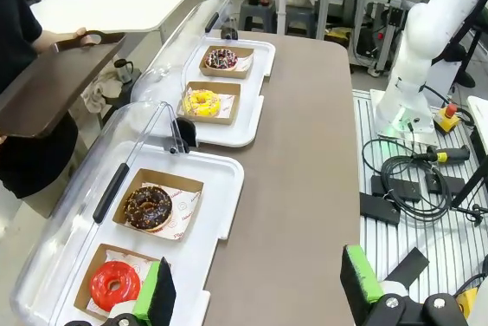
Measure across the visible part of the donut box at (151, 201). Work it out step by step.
True size ~ 14.4 cm
Edges: (124, 194), (194, 213)
Apparent size = sqrt((194 - 124)**2 + (213 - 194)**2) = 73 px
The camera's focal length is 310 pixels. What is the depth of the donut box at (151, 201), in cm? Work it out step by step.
Distance from the camera = focal length * true size / apparent size = 310 * 14.4 / 73 = 61.2 cm
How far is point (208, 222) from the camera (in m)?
0.580
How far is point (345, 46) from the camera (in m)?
2.372
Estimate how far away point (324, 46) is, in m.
0.972
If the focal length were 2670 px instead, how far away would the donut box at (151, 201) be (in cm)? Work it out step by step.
Distance from the camera = focal length * true size / apparent size = 2670 * 14.4 / 73 = 526.7 cm
